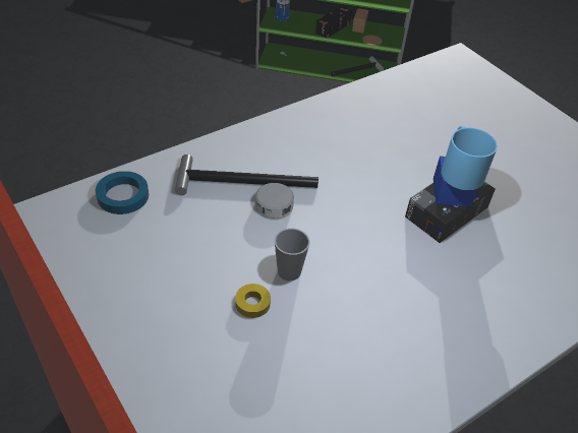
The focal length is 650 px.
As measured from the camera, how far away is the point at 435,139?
1646 millimetres

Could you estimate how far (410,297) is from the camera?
1.296 meters

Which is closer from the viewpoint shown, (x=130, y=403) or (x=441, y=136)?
(x=130, y=403)

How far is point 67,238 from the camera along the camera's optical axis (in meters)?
1.351

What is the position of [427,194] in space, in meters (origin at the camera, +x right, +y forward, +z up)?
(0.303, 1.416, 0.048)

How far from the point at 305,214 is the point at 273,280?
198mm

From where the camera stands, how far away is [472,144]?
1.356 meters

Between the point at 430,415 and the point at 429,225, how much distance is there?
0.431 meters

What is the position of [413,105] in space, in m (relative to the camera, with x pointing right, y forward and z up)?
(0.334, 1.742, 0.298)

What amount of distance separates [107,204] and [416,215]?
667 mm

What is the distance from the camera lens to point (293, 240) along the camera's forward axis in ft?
4.250

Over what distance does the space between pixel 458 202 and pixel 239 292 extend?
20.04 inches

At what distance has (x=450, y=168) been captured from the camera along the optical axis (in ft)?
4.332

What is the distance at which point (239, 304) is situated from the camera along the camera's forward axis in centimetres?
123.7

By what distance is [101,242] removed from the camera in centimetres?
134.9

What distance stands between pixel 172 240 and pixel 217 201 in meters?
0.146

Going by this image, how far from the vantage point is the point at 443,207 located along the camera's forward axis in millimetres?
1390

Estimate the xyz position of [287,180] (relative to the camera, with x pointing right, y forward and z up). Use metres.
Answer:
(-0.003, 1.478, 0.082)

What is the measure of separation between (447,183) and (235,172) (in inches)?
18.56
